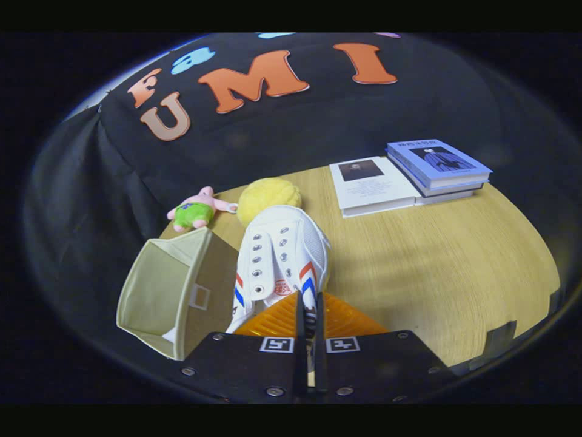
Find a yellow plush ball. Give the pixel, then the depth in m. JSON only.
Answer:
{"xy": [270, 197], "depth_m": 0.409}

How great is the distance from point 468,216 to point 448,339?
11.82 inches

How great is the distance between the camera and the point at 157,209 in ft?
3.169

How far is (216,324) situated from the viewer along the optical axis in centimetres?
20.6

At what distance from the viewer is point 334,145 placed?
2.230 ft

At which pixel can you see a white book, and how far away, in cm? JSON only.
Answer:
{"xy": [373, 185], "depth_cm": 44.9}

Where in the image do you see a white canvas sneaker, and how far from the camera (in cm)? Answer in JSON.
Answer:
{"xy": [282, 255], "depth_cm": 15.9}

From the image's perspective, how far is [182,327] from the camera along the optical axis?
6.00 inches

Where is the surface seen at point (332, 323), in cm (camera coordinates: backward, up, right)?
(-8.9, -6.3, 2.1)

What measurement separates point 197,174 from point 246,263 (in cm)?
81.4

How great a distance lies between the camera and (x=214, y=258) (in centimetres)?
24.9

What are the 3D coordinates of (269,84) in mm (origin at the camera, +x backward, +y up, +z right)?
(-522, 518, -89)

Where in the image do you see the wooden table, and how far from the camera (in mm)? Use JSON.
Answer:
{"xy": [433, 267], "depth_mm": 252}

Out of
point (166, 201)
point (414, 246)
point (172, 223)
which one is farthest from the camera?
point (166, 201)

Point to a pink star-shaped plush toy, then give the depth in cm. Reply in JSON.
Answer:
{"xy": [198, 209], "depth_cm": 53.6}

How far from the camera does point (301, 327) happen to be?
0.088m

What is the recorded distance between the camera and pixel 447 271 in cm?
23.4

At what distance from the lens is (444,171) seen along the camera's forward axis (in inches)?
12.53

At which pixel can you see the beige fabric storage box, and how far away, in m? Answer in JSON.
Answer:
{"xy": [173, 291], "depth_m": 0.317}

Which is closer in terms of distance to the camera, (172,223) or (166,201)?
(172,223)

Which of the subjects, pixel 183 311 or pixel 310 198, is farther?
pixel 310 198

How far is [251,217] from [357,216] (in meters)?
0.225

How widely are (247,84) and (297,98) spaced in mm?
190
